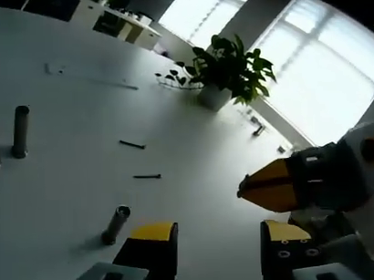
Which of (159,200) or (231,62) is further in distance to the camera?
(231,62)

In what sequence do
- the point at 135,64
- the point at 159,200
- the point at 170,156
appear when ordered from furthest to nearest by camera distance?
the point at 135,64 → the point at 170,156 → the point at 159,200

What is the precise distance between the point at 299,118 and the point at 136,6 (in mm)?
4890

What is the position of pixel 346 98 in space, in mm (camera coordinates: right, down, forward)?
(1926, -524, 1713)

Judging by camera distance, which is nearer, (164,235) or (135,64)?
(164,235)

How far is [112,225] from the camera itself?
0.167 meters

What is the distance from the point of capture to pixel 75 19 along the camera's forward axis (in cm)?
200.1

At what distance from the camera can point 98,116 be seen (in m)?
0.348

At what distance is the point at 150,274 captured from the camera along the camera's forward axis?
0.063m

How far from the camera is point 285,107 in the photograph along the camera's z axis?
222.9cm

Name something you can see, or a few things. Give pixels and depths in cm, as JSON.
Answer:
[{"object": "lone pin", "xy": [114, 225], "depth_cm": 16.6}]

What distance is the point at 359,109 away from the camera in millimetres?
1619

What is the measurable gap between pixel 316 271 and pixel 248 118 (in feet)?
4.457

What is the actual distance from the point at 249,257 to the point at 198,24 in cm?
367.8

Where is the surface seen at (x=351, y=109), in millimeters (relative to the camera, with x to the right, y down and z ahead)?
(1966, -372, 1683)

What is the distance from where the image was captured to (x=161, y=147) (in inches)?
15.73

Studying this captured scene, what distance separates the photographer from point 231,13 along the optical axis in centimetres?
270.6

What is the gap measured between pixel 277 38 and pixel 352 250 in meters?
2.798
